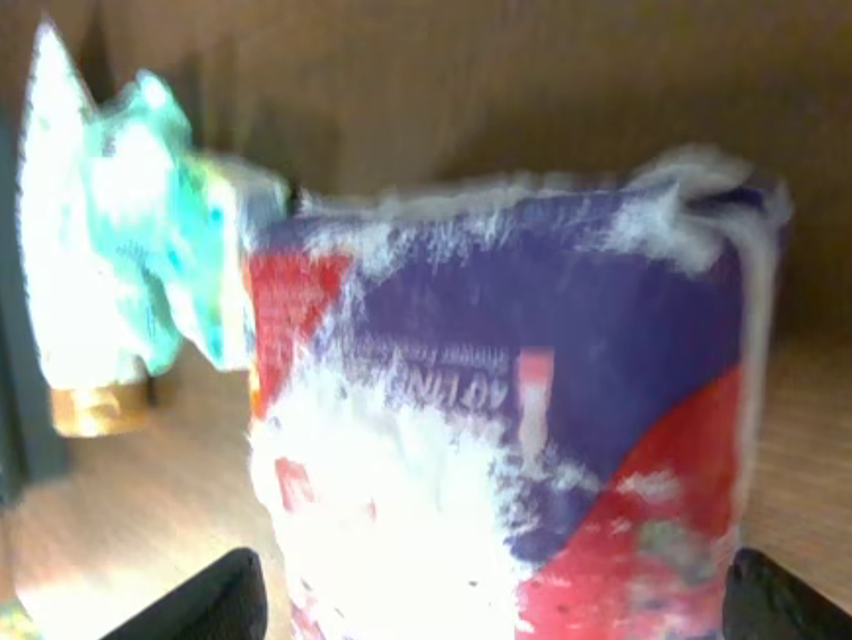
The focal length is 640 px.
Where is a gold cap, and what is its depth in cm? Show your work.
Pixel: (95, 411)
Opposite edges: (98, 387), (102, 434)
Span in the image = sqrt((102 - 98)^2 + (434 - 387)^2) = 47 px
Physical span ≈ 2.6 cm
Distance = focal length * physical span / span in the image = 640 * 2.6 / 47 = 35.4 cm
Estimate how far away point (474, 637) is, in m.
0.112
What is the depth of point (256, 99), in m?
0.252
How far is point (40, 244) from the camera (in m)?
0.340
